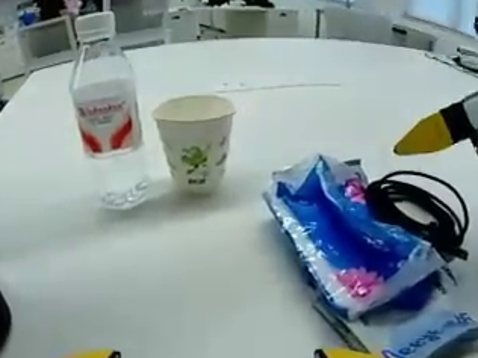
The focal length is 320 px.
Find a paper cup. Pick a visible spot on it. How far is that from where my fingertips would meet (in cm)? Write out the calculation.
Where the fingertips would meet: at (211, 336), depth ≈ 12.4 cm
Paper cup: at (194, 124), depth ≈ 25.3 cm
Forward = object depth - fingertip depth = 25.3 - 12.4 = 12.9 cm
Right of the fingertips ≈ -1.7 cm
Down from the fingertips ≈ -12.2 cm
Distance = √(forward² + right² + down²) = √(12.9² + (-1.7)² + (-12.2)²) = 17.8 cm
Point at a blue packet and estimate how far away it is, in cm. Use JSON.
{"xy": [365, 265], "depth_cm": 19.8}
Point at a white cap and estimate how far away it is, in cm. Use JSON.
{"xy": [96, 26], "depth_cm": 19.8}
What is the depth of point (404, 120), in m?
0.476
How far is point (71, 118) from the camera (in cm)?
48.6
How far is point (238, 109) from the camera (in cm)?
48.1
